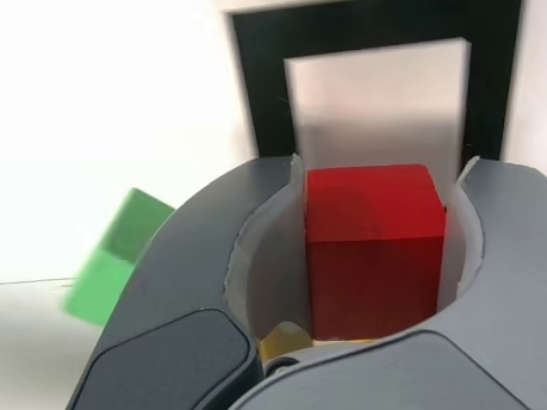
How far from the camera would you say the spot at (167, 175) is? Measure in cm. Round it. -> 19cm.
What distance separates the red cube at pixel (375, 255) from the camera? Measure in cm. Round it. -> 12cm.
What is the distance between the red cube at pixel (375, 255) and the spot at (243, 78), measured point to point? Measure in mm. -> 82mm.
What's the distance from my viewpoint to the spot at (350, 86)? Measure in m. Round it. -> 0.16m.
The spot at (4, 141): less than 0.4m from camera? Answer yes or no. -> Yes.
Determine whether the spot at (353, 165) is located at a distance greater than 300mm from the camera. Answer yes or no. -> No.
